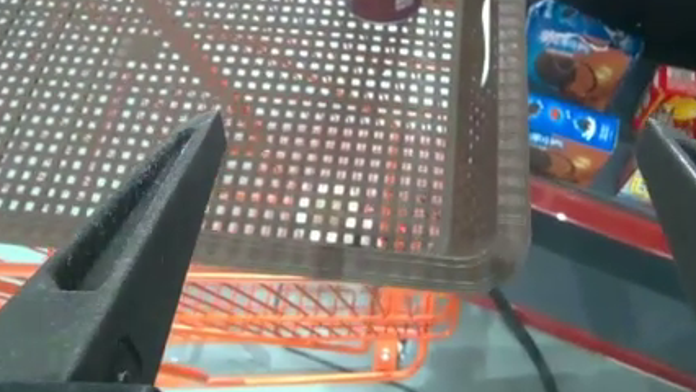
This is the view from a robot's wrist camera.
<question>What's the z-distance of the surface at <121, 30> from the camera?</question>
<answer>426 mm</answer>
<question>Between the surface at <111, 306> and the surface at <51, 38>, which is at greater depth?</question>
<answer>The surface at <51, 38></answer>
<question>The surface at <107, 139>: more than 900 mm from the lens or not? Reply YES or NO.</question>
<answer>NO</answer>
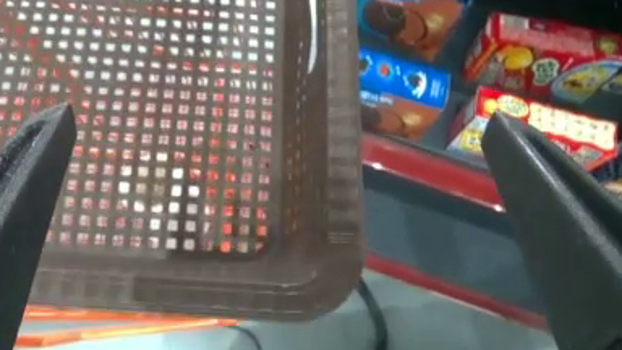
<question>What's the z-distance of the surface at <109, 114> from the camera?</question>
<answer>327 mm</answer>
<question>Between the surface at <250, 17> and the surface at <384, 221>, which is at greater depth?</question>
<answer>The surface at <384, 221></answer>
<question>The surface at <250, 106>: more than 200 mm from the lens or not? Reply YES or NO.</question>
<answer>YES</answer>
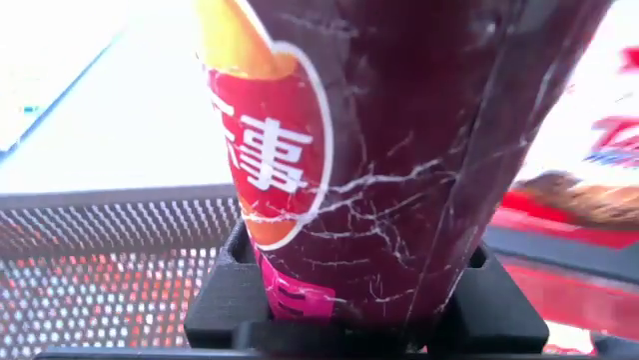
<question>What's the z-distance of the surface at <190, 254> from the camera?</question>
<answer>352 mm</answer>
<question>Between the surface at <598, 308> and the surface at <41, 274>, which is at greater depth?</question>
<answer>The surface at <41, 274></answer>
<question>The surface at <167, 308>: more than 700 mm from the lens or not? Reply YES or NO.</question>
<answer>NO</answer>
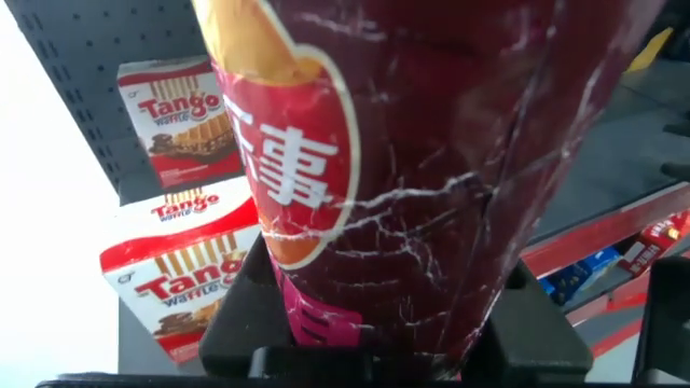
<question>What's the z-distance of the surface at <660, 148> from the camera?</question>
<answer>516 mm</answer>
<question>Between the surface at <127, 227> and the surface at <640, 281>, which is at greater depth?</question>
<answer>The surface at <640, 281></answer>
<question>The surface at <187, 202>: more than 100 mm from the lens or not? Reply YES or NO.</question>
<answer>YES</answer>
